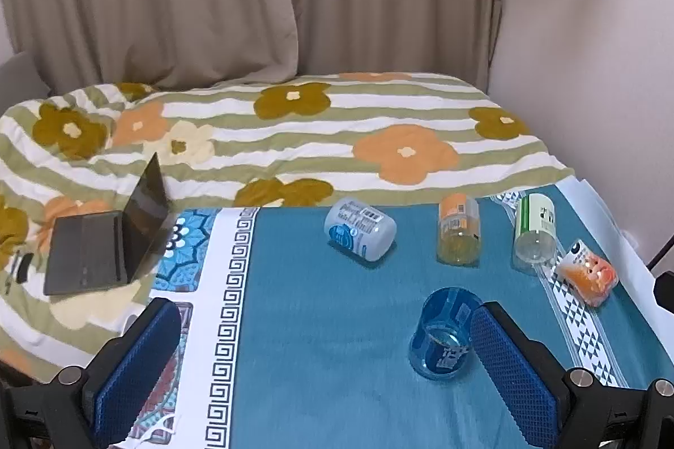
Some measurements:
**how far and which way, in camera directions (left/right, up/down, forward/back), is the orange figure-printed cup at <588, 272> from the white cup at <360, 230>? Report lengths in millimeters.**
292 to the right; 56 down; 68 back

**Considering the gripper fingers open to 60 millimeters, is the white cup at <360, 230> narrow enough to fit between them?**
no

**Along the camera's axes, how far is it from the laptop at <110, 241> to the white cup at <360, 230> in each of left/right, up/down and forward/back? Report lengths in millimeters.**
568 to the right; 62 up; 314 back

